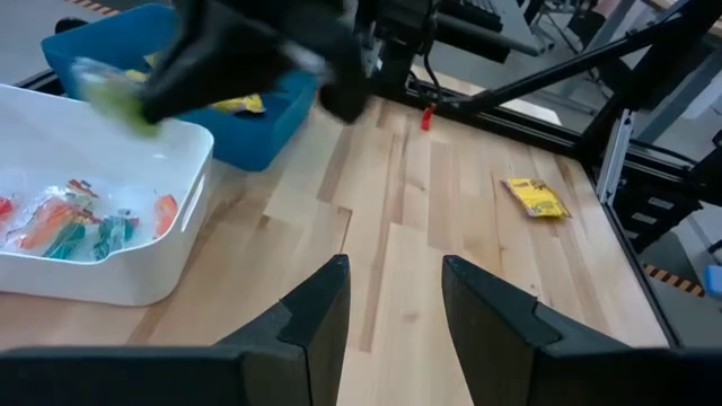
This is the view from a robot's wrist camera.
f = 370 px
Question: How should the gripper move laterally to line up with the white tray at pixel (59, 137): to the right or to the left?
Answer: Left.

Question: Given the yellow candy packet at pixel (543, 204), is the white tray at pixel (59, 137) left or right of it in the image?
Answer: Left.

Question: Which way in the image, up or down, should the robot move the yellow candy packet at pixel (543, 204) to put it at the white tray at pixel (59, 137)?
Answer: Up.

